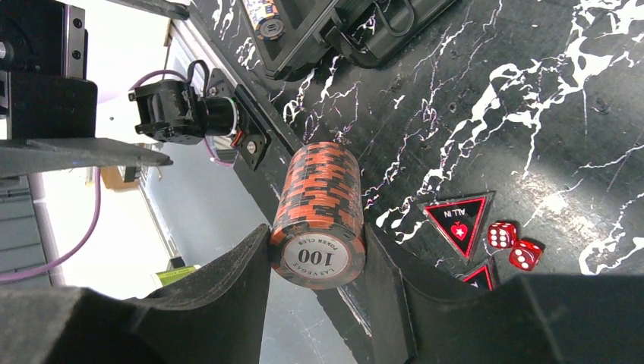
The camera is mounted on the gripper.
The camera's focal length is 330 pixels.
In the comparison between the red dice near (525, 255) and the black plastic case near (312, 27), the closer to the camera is the red dice.
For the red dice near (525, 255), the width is 0.020 m.
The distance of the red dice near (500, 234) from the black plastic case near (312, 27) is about 0.258 m.
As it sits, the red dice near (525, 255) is 0.018 m tall.
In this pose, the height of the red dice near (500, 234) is 0.017 m.
